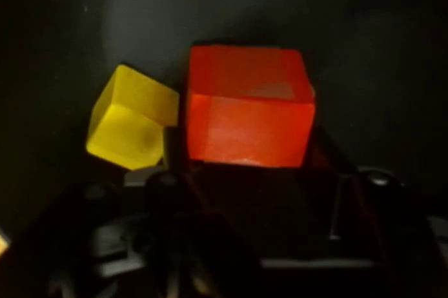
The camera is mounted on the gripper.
If the camera pans right, will the half-hidden yellow block @ (x=135, y=107) drift toward the middle of the frame? Return JSON.
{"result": "no"}
If tape were laid horizontally from the left edge of the picture, which would it reach only using more tape, the red block @ (x=250, y=99) or the half-hidden yellow block @ (x=135, y=107)? Return JSON.
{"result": "the red block"}
